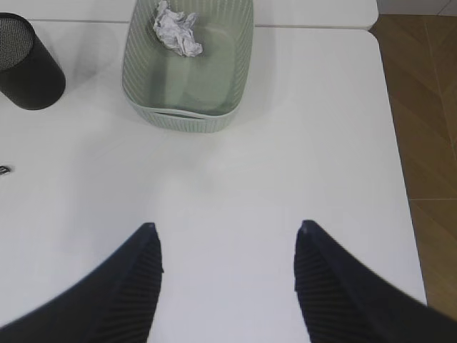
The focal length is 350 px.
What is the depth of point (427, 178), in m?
1.221
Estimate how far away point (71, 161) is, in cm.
47.9
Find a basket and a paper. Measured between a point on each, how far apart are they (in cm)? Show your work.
Basket: pixel (191, 94), depth ≈ 52.0 cm
Paper: pixel (173, 28), depth ≈ 48.8 cm
Gap in the image plane ≈ 8.7 cm
Depth gap = 52.0 - 48.8 = 3.2 cm
Total distance = √(gap in the image plane² + depth gap²) = √(8.7² + 3.2²) = 9.3 cm
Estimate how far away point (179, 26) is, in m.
0.496
